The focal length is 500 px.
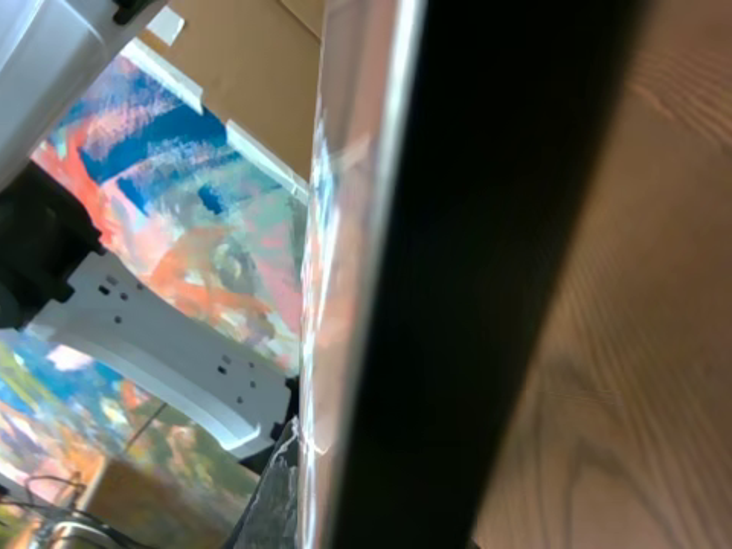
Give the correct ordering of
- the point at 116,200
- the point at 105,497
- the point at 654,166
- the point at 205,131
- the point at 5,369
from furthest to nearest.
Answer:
the point at 105,497, the point at 5,369, the point at 116,200, the point at 205,131, the point at 654,166

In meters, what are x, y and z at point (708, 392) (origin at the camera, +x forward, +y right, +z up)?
(0.343, 0.225, -0.078)

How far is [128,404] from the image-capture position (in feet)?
4.286

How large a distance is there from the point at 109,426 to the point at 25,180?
4.167 ft

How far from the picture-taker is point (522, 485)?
0.401 metres

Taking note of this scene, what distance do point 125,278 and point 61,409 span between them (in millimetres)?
1253

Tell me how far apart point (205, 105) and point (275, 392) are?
610 mm

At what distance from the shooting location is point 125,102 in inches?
32.72

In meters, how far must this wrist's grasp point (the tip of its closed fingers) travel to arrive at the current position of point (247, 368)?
0.317

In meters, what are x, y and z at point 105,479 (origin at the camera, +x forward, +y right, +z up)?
(1.400, -0.769, -0.607)

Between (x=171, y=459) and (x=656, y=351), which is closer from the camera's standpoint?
(x=656, y=351)

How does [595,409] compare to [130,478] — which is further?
[130,478]

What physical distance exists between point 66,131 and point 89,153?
0.171ft

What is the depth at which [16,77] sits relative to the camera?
0.221 metres

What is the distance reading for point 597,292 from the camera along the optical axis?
46.6 cm

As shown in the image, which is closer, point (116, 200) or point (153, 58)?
point (153, 58)

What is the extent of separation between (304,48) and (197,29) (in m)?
0.173

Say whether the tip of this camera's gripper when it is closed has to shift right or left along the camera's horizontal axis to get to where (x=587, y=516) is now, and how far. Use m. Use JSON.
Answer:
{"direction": "right", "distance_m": 0.159}

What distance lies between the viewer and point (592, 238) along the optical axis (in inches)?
20.13

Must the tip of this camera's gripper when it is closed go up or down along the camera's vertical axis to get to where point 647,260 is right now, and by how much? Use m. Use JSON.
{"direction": "up", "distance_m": 0.047}

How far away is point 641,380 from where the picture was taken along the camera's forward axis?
0.383 meters

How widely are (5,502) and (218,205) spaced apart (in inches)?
40.19

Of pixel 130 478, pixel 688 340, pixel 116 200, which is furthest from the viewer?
pixel 130 478

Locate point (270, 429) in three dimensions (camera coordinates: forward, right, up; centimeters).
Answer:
(39.2, -7.7, -12.4)

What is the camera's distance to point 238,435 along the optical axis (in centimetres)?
38.9

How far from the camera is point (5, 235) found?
0.297 meters

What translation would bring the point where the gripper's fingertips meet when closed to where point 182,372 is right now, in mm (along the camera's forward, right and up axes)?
(269, -131, -40)
